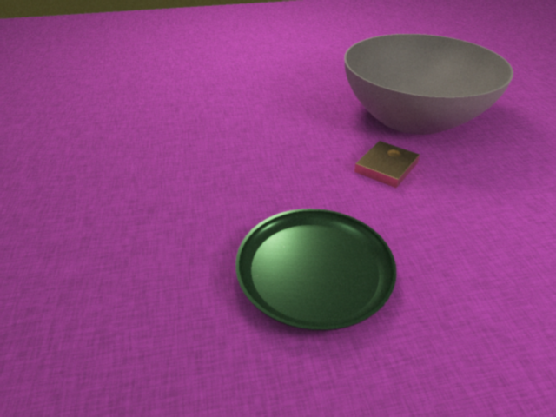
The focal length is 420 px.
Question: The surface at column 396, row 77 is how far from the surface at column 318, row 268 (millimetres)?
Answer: 434 mm

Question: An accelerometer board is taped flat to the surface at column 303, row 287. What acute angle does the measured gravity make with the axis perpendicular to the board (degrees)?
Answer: 0°

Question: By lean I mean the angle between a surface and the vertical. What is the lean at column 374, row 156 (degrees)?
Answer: 90°

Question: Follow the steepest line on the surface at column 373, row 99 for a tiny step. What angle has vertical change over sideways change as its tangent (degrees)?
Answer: 68°

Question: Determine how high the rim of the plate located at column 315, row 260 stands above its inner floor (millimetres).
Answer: 11 mm

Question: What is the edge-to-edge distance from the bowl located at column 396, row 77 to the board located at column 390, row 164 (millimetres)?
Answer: 34 mm

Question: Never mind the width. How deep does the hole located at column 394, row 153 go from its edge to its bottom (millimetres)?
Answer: 4 mm

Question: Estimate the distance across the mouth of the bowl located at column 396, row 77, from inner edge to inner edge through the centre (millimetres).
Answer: 228 mm

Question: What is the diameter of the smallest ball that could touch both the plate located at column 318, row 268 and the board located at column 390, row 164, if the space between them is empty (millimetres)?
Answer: 94 mm

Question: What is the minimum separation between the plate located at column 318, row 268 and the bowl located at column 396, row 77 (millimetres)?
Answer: 182 mm

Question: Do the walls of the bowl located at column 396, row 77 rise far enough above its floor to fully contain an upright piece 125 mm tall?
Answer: no

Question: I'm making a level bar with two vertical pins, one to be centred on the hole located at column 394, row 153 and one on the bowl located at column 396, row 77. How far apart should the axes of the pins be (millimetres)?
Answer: 143 mm

